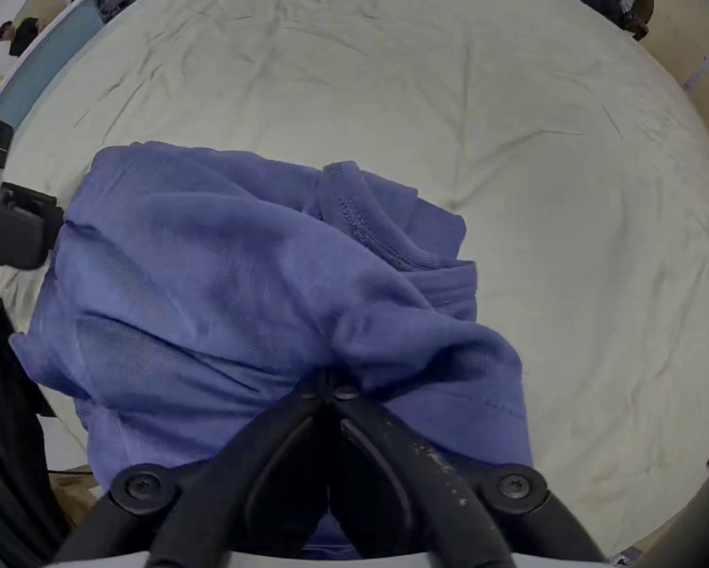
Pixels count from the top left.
Measured from the camera, the closer of the shirt at (221, 275) and pixel (366, 144) is the shirt at (221, 275).
In this photo, of pixel (189, 331) and pixel (475, 169), the more distant one is pixel (475, 169).
Pixel (163, 321) and pixel (376, 60) differ in depth, and the closer of them is pixel (163, 321).
Comparing pixel (236, 311) and pixel (240, 93), the more distant object is pixel (240, 93).
The real-world distance between the shirt at (221, 275) and pixel (376, 60) is approximately 0.187 metres.
